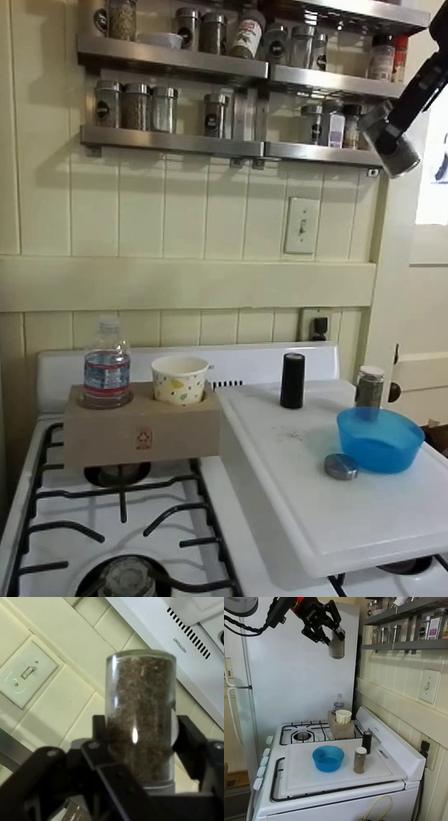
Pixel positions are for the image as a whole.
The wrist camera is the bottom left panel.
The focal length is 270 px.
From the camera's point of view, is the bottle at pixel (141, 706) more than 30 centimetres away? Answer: no
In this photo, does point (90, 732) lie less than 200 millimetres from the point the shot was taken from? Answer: no
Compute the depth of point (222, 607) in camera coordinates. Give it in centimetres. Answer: around 56.9 centimetres
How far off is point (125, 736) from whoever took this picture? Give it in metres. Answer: around 0.149 metres
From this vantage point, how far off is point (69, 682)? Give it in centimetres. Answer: around 53.2 centimetres
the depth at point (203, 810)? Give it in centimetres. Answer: around 9.3 centimetres
